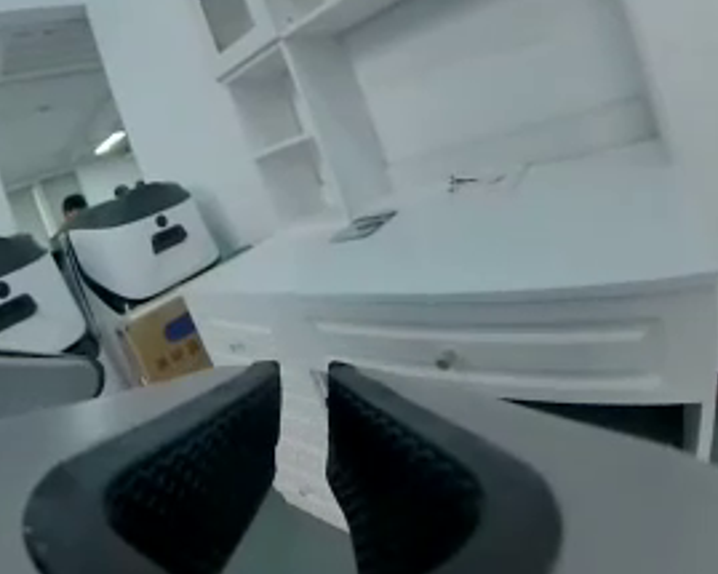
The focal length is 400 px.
the point at 620,401 depth from viewpoint (centimeters): 45
estimated depth of the dressing table at 513,257 (centimeters): 53
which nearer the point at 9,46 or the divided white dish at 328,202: Not in frame.
